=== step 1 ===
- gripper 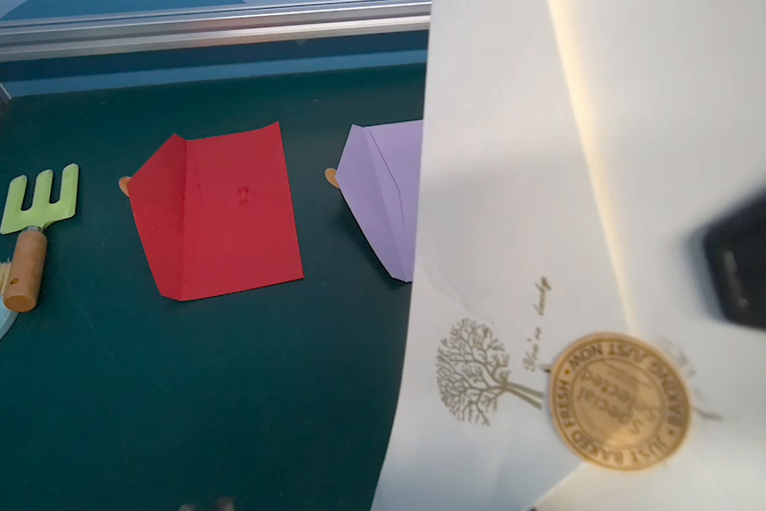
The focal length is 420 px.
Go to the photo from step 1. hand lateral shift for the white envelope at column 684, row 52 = right by 52 millimeters
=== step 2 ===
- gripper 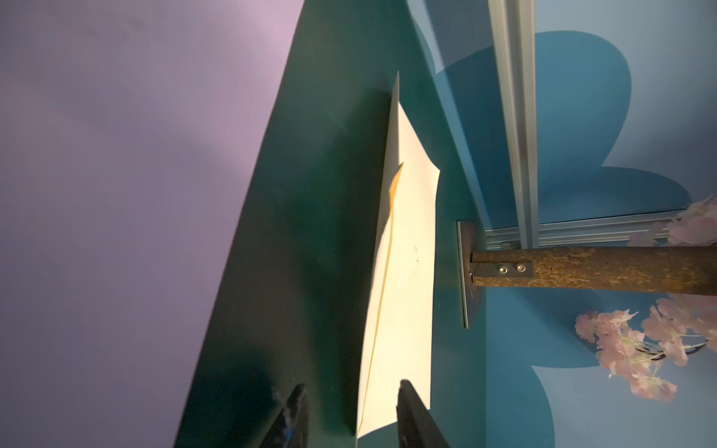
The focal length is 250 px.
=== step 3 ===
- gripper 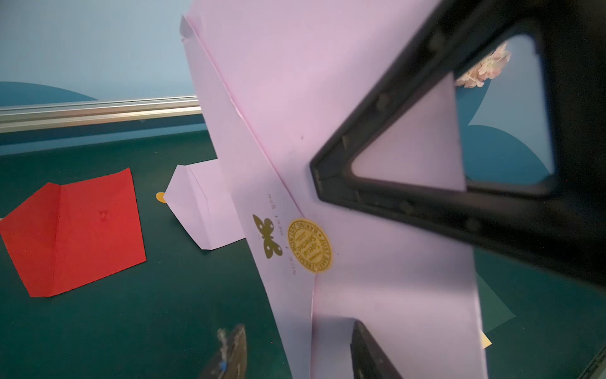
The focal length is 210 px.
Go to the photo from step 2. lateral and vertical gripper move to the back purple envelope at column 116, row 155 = left by 58 millimeters / up by 79 millimeters
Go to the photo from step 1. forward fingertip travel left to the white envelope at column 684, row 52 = 14 millimeters
